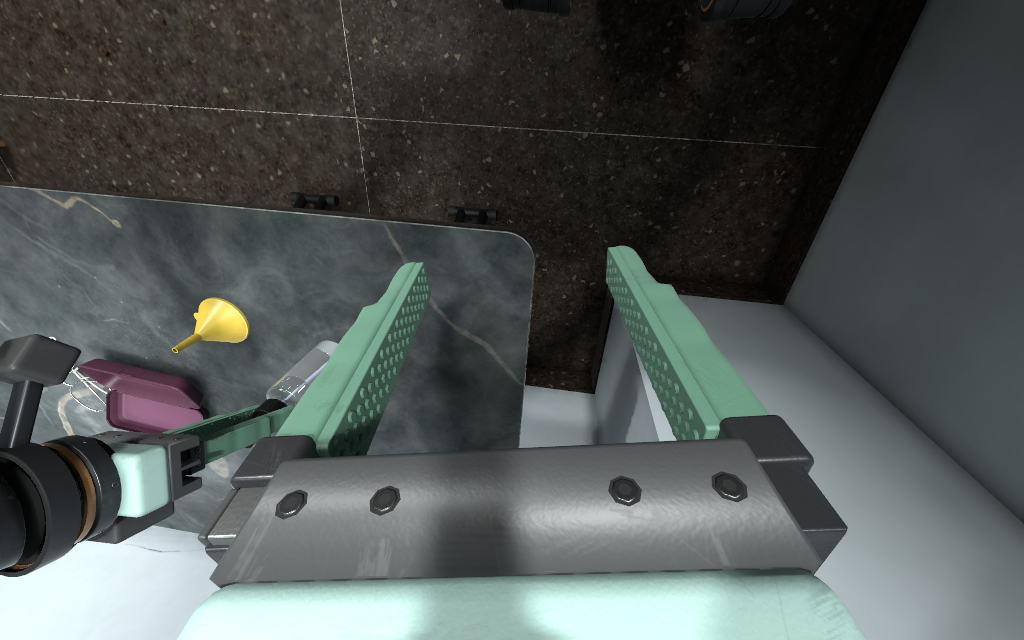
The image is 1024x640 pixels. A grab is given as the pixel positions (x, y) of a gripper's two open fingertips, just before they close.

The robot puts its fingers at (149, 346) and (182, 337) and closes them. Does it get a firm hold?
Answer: No

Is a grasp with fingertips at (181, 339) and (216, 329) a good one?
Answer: Yes

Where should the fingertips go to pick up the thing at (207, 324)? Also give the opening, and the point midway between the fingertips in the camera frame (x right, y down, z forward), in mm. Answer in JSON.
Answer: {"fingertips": [[185, 319], [215, 347]], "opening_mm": 43, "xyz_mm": [-362, 16, 427]}

